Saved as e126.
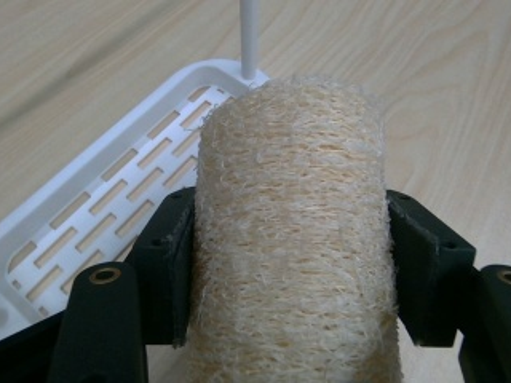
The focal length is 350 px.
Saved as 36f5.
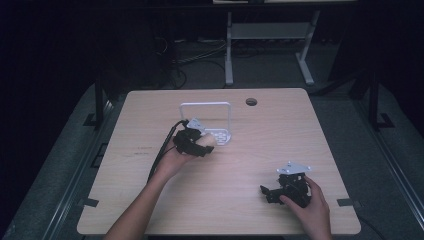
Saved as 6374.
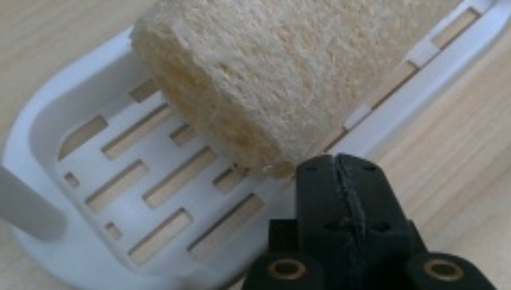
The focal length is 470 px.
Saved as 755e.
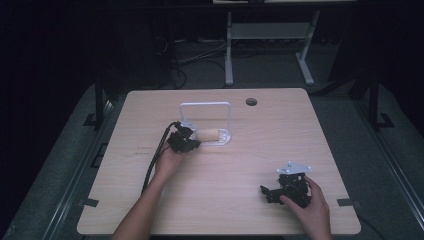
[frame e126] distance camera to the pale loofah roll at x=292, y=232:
57 millimetres.
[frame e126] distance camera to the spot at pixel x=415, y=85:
208 millimetres.
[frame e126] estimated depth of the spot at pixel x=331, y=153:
61 millimetres.
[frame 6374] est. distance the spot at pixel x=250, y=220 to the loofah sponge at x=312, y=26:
51 millimetres.
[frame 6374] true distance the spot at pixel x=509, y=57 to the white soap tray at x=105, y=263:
131 millimetres.
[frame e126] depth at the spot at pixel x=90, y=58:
208 millimetres.
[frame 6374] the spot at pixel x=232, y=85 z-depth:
86 millimetres.
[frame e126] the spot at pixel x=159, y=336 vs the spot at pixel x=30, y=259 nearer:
The spot at pixel x=159, y=336.
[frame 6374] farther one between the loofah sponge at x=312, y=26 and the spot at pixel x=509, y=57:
The spot at pixel x=509, y=57.
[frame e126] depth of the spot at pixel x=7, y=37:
213 millimetres.
